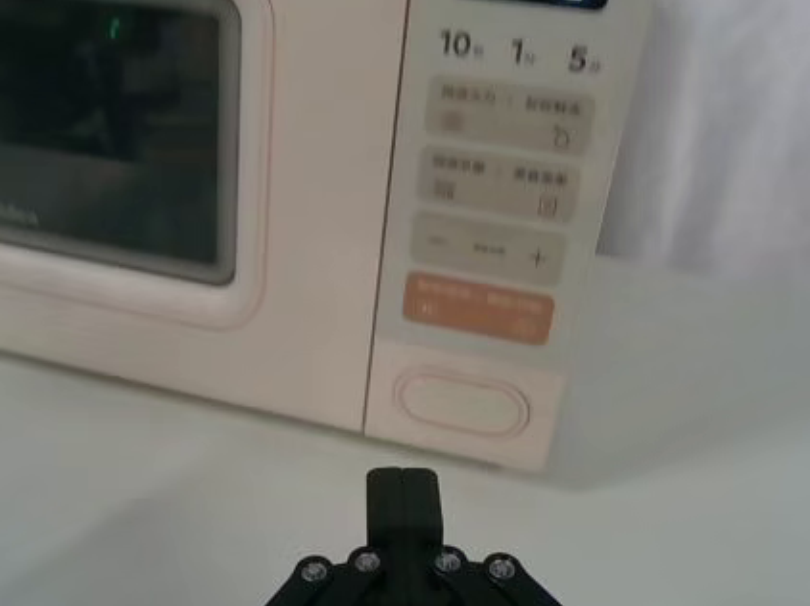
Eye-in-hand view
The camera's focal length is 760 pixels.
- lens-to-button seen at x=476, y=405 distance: 320 millimetres.
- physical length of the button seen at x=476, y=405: 57 millimetres.
